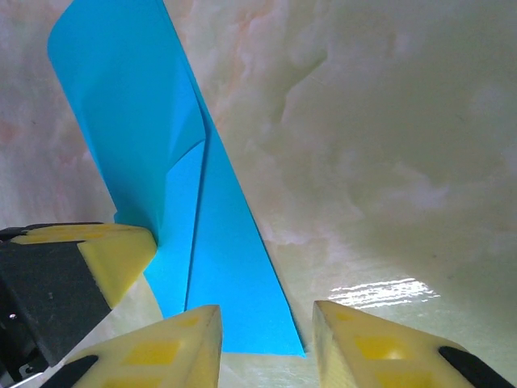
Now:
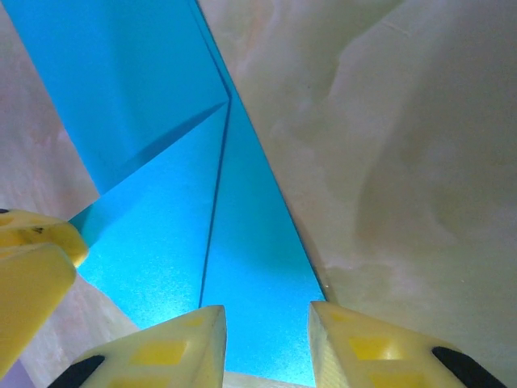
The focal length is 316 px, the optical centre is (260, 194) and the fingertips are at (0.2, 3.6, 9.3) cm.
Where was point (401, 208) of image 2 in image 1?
[330, 196]
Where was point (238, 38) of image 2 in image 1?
[223, 84]
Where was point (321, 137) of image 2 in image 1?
[278, 148]
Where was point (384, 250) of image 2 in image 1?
[322, 227]
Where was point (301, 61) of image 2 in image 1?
[264, 98]
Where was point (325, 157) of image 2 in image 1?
[281, 162]
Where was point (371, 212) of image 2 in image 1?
[312, 199]
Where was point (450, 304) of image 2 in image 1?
[367, 262]
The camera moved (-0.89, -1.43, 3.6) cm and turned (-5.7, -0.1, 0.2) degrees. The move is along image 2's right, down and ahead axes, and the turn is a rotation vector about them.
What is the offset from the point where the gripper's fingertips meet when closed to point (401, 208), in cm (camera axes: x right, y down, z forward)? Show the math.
In image 1: (330, 196)
Lens distortion: small
Corrected for the turn = (330, 196) rotated by (5.7, 0.1, -0.2) degrees = (331, 164)
Parallax in x = 331 − 401 = -70 px
Pixels from centre = 331 − 260 = 71 px
Depth = (focal length × move right − pixels from centre × move ahead) ÷ parallax = (316 × (-0.89) − 71 × 3.6) ÷ (-70) = (-281.24 − 255.6) ÷ (-70) = -536.84 ÷ (-70) = 7.7 cm
Right of the camera = (x − centre x) × depth ÷ focal length = (401 − 260) × 7.7 ÷ 316 = 3.4 cm
Down from the camera = (y − centre y) × depth ÷ focal length = (208 − 194) × 7.7 ÷ 316 = 0.3 cm
From the fingertips = (right, down, depth) − fingertips = (3.4, 0.3, 7.7) − (0.2, 3.6, 9.3) = (3.2, -3.3, -1.6) cm
If I closed now, would that point be between the fingertips? no
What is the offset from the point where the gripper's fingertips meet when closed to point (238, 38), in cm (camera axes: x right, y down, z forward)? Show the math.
In image 1: (223, 84)
Lens distortion: small
Corrected for the turn = (223, 84) rotated by (5.7, 0.1, -0.2) degrees = (222, 48)
Parallax in x = 222 − 238 = -16 px
Pixels from centre = 222 − 260 = -38 px
Depth = (focal length × move right − pixels from centre × move ahead) ÷ parallax = (316 × (-0.89) − (-38) × 3.6) ÷ (-16) = (-281.24 − (-136.8)) ÷ (-16) = -144.44 ÷ (-16) = 9.0 cm
Right of the camera = (x − centre x) × depth ÷ focal length = (238 − 260) × 9.0 ÷ 316 = -0.6 cm
Down from the camera = (y − centre y) × depth ÷ focal length = (38 − 194) × 9.0 ÷ 316 = -4.4 cm
From the fingertips = (right, down, depth) − fingertips = (-0.6, -4.4, 9.0) − (0.2, 3.6, 9.3) = (-0.8, -8.0, -0.3) cm
If I closed now, would that point be between the fingertips? no
